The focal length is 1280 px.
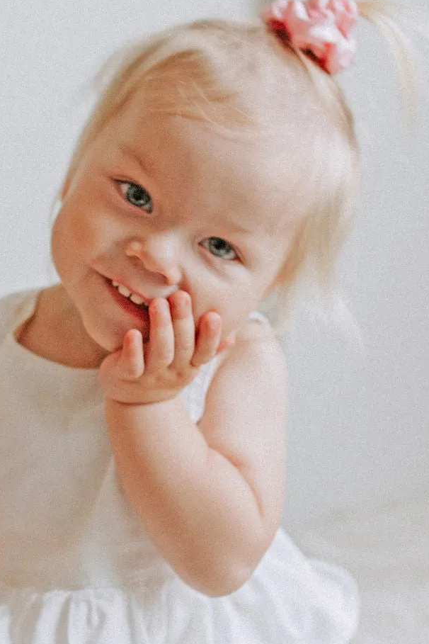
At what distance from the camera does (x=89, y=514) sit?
95 cm

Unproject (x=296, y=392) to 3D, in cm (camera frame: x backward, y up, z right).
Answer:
(-199, -11, 13)

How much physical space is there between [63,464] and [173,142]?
0.26 meters

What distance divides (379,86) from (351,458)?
59 cm

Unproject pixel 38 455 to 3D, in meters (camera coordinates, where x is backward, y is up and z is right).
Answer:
(-0.97, -0.10, -0.13)

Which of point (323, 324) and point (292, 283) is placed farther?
point (323, 324)

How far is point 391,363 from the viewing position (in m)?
2.03

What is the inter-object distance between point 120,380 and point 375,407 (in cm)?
124

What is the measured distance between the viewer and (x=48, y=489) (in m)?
0.96

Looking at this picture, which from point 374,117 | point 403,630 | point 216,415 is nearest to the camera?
point 216,415

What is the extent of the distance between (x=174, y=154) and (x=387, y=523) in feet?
3.91

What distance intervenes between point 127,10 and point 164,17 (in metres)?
0.05

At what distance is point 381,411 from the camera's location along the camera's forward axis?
205 cm

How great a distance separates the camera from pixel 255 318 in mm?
1046

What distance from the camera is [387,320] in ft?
6.60

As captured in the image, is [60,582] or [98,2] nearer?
[60,582]

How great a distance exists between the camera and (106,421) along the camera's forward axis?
0.92 meters

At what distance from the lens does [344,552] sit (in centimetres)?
187

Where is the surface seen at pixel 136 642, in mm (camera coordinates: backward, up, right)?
(-943, -234, -57)

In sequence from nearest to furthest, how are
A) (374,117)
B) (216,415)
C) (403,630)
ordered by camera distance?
1. (216,415)
2. (403,630)
3. (374,117)

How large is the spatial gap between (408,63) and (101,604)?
48 centimetres

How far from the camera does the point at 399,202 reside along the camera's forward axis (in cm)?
197

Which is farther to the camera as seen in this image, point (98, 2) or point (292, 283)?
point (98, 2)
